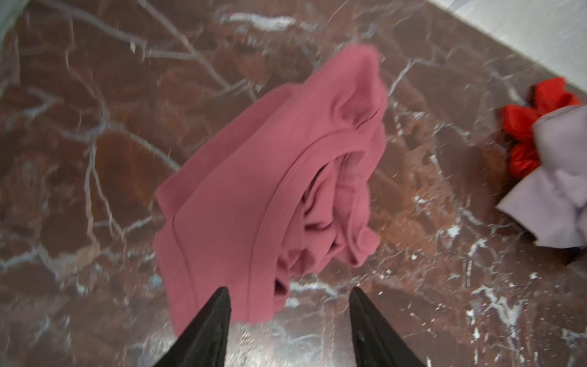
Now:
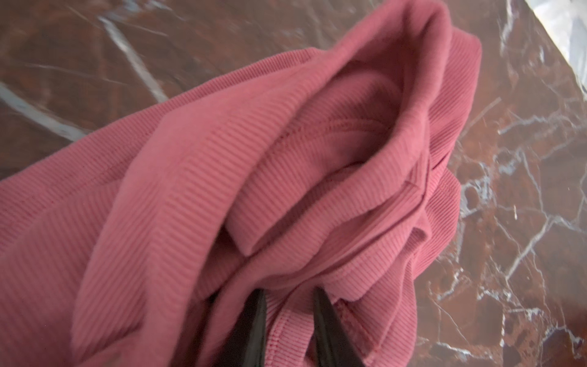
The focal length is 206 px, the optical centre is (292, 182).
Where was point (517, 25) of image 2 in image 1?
out of view
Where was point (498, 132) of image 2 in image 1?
[353, 17]
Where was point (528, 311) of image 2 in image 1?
[415, 114]
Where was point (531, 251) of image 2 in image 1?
[403, 79]
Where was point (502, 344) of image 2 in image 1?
[400, 133]
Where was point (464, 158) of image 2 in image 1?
[335, 32]
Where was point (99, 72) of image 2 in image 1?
[136, 14]
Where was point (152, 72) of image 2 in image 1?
[158, 11]
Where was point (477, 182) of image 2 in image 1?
[347, 43]
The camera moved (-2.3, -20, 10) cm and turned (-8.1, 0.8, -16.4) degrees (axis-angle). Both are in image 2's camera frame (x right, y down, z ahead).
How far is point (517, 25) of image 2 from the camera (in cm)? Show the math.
Same point in image 1: out of view, so can't triangulate
Depth ≈ 18.4 cm
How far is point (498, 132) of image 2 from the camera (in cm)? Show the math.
Same point in image 1: (353, 17)
Lens distortion: small, but non-square pixels can throw off triangulation
Depth ≈ 18.1 cm
